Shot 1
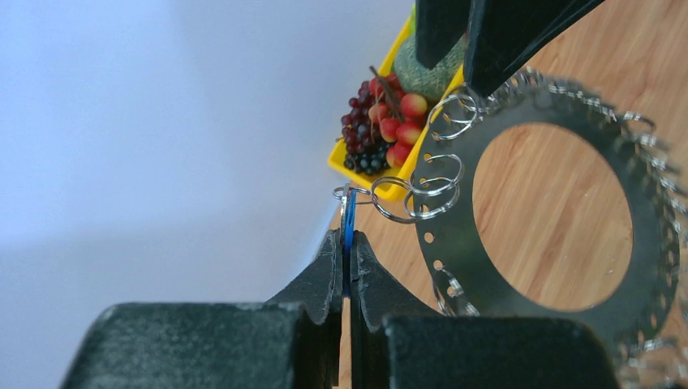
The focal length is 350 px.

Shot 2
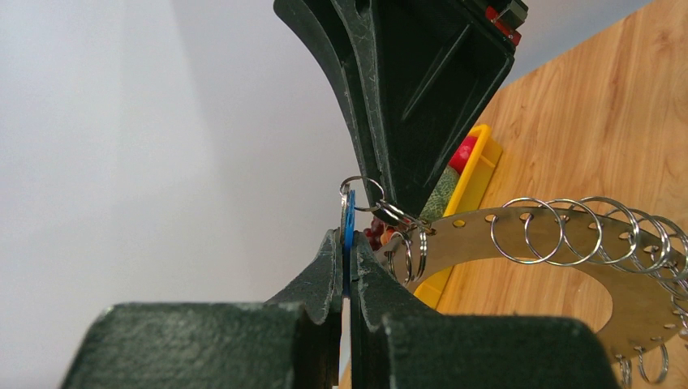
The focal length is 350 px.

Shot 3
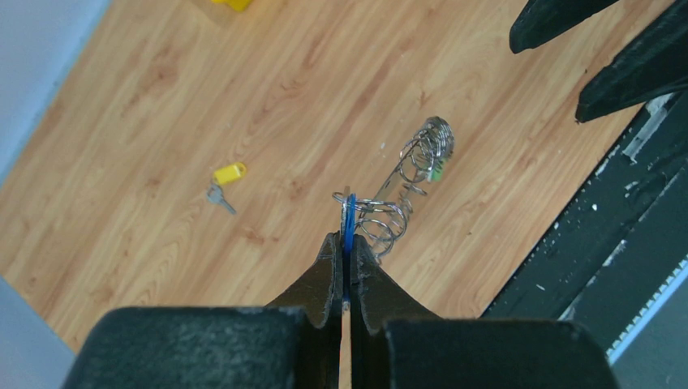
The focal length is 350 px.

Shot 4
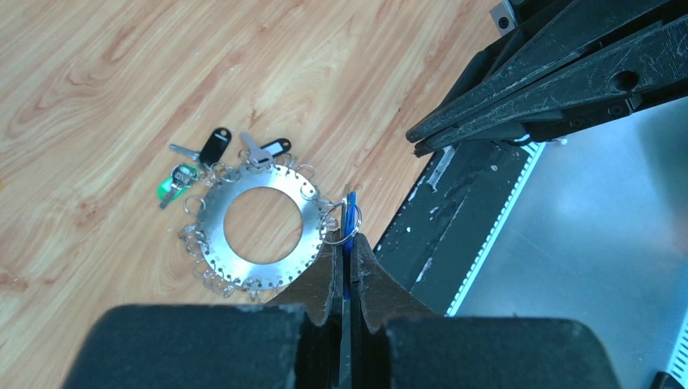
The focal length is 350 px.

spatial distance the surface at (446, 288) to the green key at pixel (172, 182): 0.341 m
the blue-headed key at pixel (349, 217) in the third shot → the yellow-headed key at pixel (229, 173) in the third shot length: 0.390 m
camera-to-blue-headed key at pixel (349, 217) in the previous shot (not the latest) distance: 0.125 m
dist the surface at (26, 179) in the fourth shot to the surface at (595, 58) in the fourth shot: 0.464 m
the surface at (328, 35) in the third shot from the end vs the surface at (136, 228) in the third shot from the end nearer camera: the surface at (328, 35) in the third shot from the end
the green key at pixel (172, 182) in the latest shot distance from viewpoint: 0.374 m
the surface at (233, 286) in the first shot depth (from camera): 0.688 m
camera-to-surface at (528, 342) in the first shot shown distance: 0.033 m
